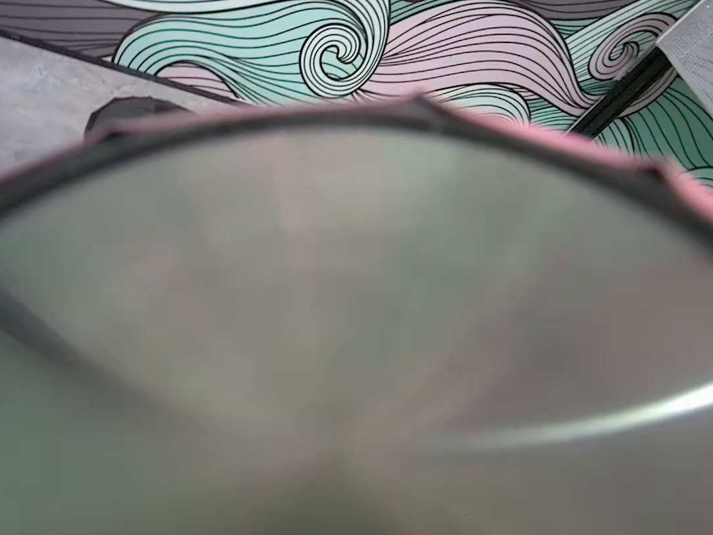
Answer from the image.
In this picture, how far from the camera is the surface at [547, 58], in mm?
Around 729 mm.
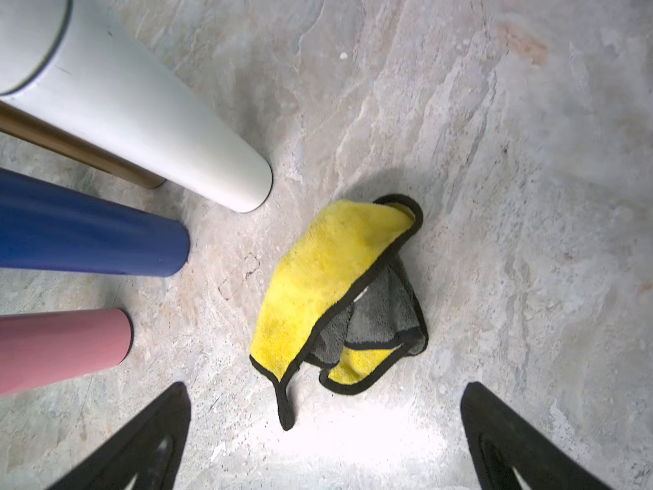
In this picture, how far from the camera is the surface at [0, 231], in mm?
Around 172 mm.
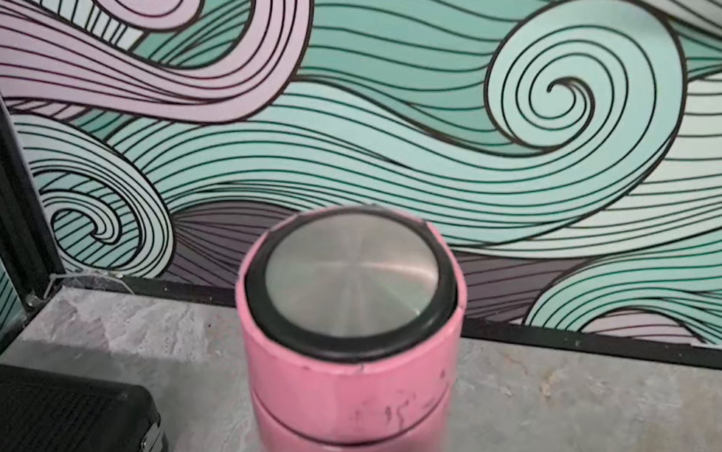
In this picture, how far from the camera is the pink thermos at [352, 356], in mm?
Around 122 mm.
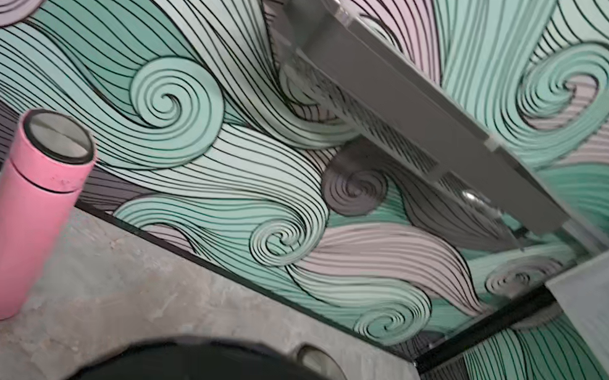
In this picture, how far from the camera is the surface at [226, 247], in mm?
Around 718 mm.
